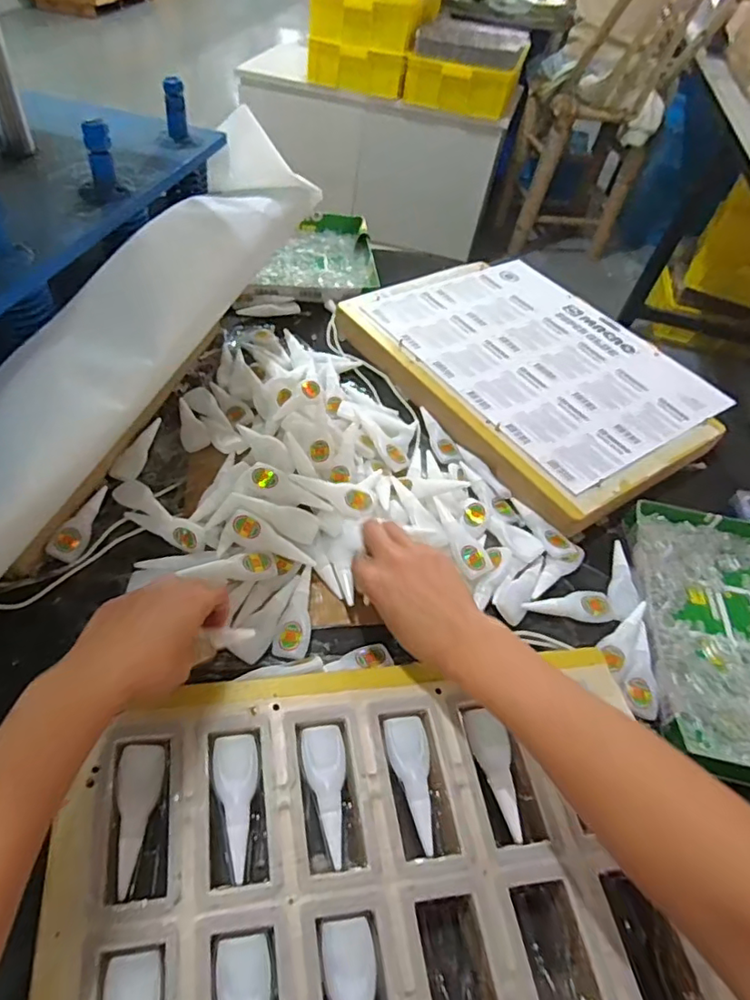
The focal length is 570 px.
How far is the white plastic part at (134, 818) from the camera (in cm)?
37.0
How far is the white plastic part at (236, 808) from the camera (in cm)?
38.1
